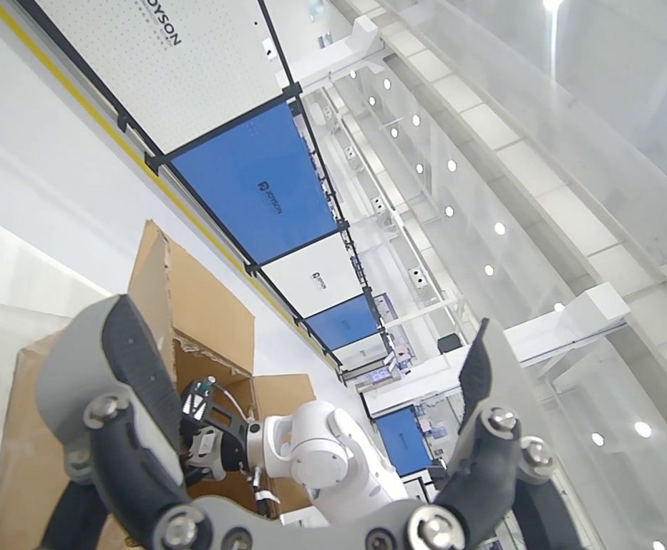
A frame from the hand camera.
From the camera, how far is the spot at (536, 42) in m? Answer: 5.37m
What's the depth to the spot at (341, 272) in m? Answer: 4.32m
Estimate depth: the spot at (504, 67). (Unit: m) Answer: 6.10m
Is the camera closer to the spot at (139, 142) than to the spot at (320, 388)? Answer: Yes
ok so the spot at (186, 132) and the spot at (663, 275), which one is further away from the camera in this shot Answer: The spot at (663, 275)
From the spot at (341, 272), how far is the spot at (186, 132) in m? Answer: 2.44m
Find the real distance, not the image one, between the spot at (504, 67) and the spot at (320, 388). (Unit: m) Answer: 6.14m
